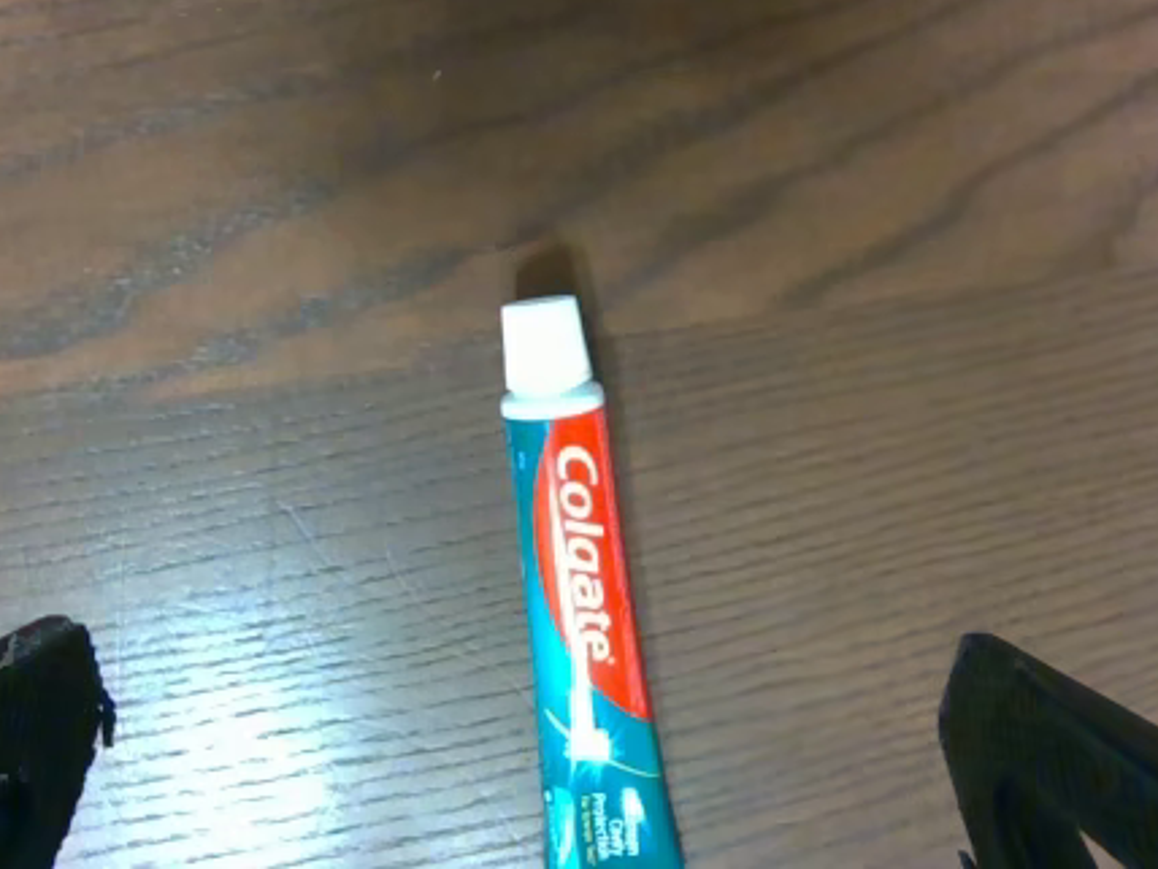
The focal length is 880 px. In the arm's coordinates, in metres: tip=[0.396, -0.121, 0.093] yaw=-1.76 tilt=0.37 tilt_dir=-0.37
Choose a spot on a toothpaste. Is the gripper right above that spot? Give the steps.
Toothpaste: at (604, 789)
Where the gripper would land: (477, 500)
Error right in the image ≈ 0.028 m
Error up in the image ≈ -0.063 m
Image right, in the arm's axes = (cos(yaw), sin(yaw)) = (cos(-1.76), sin(-1.76)) = (-0.188, -0.982)
Image up, in the arm's axes = (-sin(yaw), cos(yaw)) = (0.982, -0.188)
Move = error right × image right + error up × image up = 0.028 × (-0.188, -0.982) + (-0.063) × (0.982, -0.188) = (-0.067, -0.016) m
New position = tip + move = (0.396, -0.121) + (-0.067, -0.016) = (0.329, -0.137) m
Length of the move = √((-0.067)² + (-0.016)²) = 0.069 m
Lined up (within 0.02 m)? 0.069 ≥ 0.02, so no
